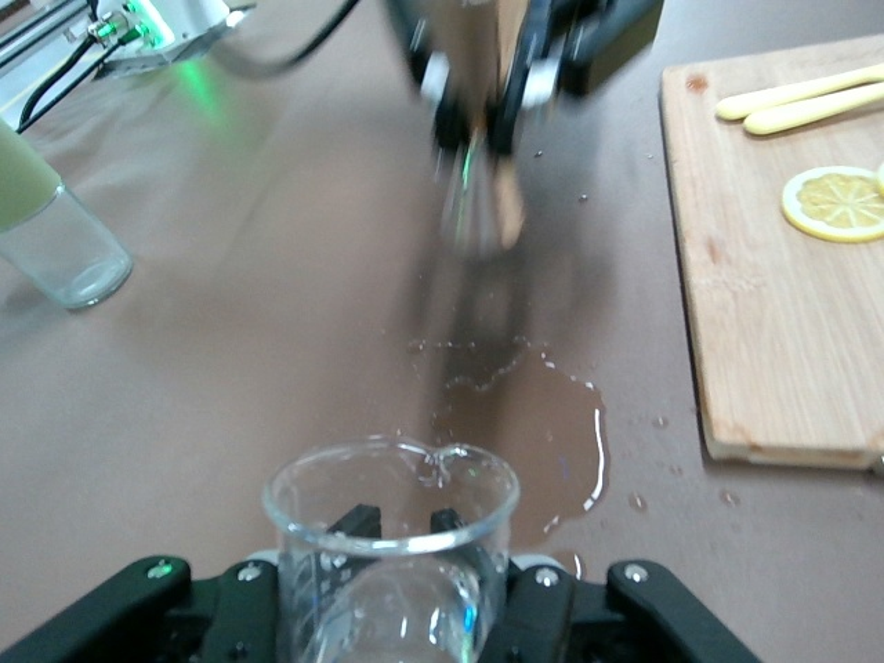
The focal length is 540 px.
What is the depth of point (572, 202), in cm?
37.5
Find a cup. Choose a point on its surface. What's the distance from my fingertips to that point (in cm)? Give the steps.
Where the fingertips would meet: at (410, 528), depth ≈ 16.4 cm
Cup: at (394, 524), depth ≈ 26.2 cm
Ahead = object depth − fingertip depth = 26.2 − 16.4 = 9.8 cm
Right of the fingertips ≈ -1.4 cm
Down from the fingertips ≈ 3.4 cm
Distance = √(ahead² + right² + down²) = √(9.8² + (-1.4)² + 3.4²) = 10.5 cm
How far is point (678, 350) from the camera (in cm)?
27.9
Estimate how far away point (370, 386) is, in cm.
31.6
